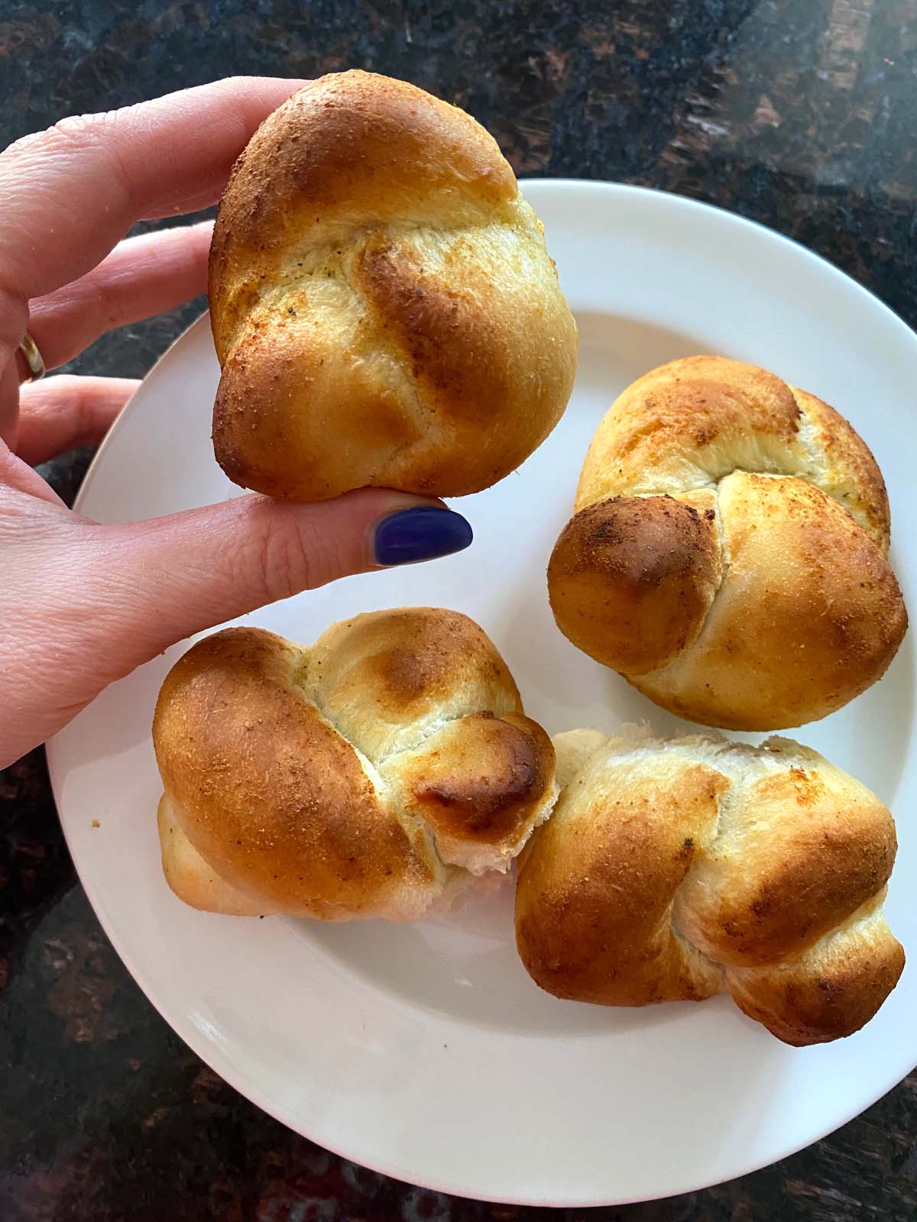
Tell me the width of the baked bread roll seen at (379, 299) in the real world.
Close to 5.7 centimetres.
